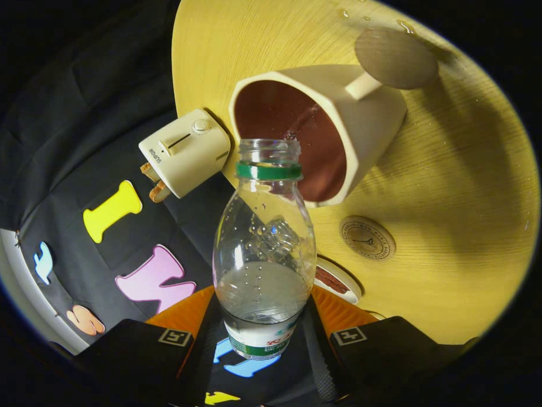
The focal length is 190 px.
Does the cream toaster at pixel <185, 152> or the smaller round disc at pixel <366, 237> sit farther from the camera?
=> The cream toaster.
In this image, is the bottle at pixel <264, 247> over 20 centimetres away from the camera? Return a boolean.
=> False
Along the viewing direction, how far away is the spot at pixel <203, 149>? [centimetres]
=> About 35.4 centimetres.
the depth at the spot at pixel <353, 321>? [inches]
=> About 3.2 inches.
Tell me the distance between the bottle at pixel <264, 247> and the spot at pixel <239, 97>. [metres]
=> About 0.095 metres.
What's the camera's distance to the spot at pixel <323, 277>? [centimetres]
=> About 43.1 centimetres.
